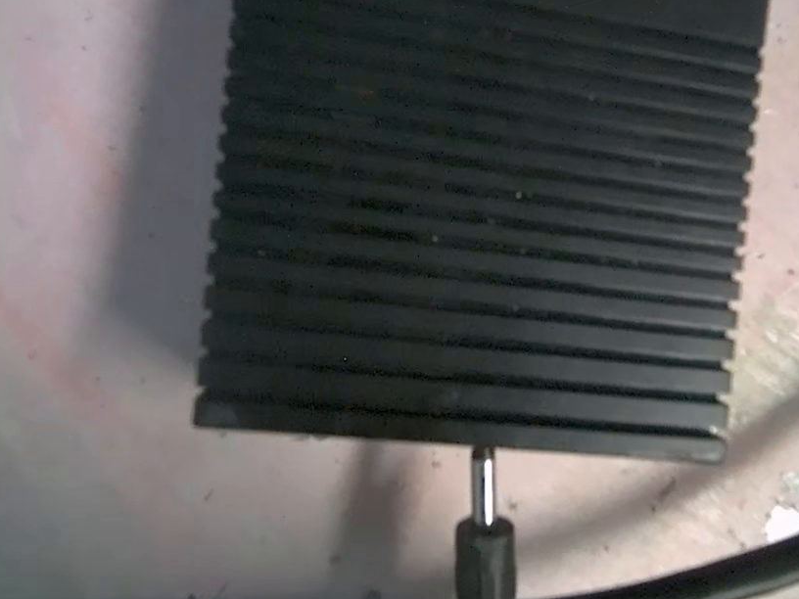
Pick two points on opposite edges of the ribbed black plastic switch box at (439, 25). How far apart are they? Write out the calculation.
True size: about 6.5 cm
Edge pixels: (235, 7), (758, 55)
Size in the image = sqrt((758 - 235)^2 + (55 - 7)^2) = 525 px
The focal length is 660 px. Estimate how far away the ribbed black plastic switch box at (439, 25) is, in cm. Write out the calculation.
Distance from the camera = focal length * true size / size in the image = 660 * 6.5 / 525 = 8.2 cm
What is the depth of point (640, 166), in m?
0.084
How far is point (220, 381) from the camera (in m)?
0.076
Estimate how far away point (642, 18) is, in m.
0.084
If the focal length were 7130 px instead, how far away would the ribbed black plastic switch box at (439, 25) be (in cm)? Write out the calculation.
Distance from the camera = focal length * true size / size in the image = 7130 * 6.5 / 525 = 88.3 cm
